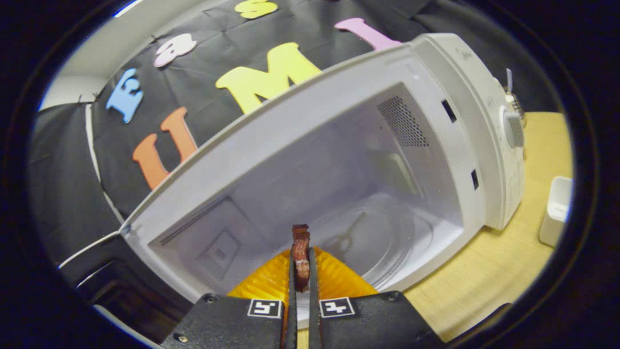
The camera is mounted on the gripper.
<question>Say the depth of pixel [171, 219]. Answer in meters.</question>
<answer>0.105 m</answer>
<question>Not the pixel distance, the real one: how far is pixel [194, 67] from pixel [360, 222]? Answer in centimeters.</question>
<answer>83.3 cm</answer>
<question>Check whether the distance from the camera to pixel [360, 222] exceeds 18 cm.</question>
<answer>Yes</answer>
